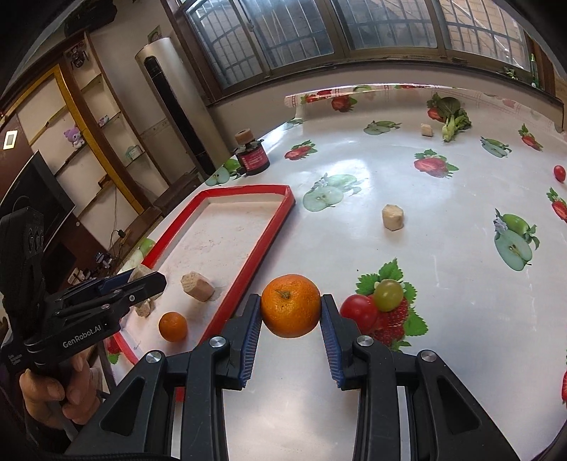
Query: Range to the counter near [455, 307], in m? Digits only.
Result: 0.145
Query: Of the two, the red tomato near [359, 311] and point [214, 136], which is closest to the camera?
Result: red tomato near [359, 311]
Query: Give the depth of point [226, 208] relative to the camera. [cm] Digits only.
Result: 36.4
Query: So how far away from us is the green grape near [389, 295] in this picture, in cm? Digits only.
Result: 16.0
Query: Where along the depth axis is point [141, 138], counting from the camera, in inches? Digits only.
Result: 56.8
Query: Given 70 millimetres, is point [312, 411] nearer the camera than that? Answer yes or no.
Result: no
